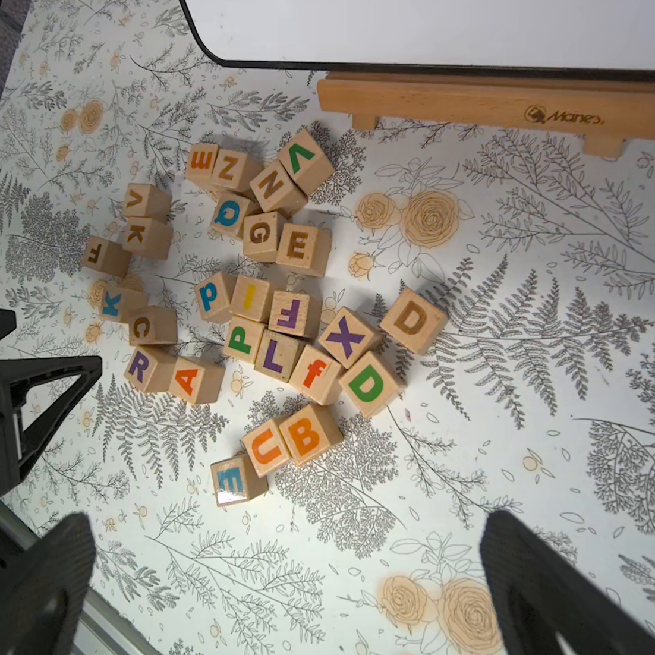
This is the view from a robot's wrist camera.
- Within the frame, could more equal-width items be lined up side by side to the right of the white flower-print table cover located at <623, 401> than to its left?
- no
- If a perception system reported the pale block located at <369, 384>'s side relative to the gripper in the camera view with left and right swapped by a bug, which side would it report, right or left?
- left
